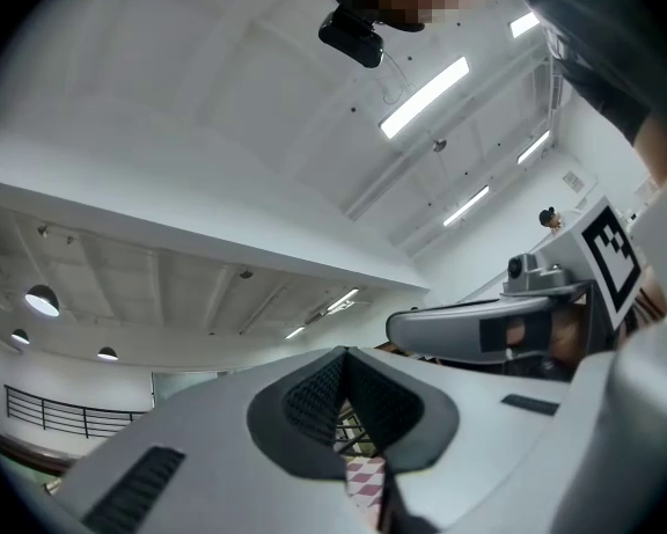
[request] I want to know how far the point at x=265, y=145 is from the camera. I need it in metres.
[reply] Approximately 2.108 metres.
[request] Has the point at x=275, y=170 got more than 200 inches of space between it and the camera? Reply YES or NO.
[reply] NO
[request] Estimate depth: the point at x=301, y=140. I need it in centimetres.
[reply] I'd estimate 222.8 centimetres.
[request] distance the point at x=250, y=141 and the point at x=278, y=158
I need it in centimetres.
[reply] 47.3 centimetres
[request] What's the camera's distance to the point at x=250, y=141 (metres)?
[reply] Maybe 1.995 metres.
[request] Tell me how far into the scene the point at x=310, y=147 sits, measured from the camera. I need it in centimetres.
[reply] Maybe 236.1 centimetres.
